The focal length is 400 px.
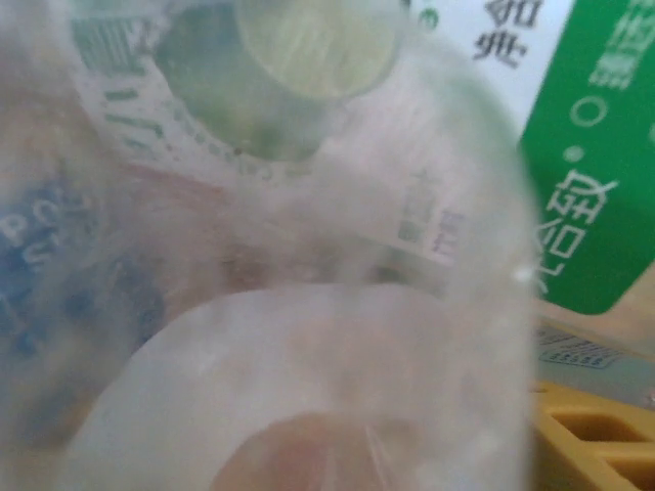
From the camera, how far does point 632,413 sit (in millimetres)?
68

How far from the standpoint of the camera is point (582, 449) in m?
0.058

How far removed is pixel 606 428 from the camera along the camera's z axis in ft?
0.227

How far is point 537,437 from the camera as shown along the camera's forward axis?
6.4cm

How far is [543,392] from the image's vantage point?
3.01 inches

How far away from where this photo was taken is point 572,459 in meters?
0.056
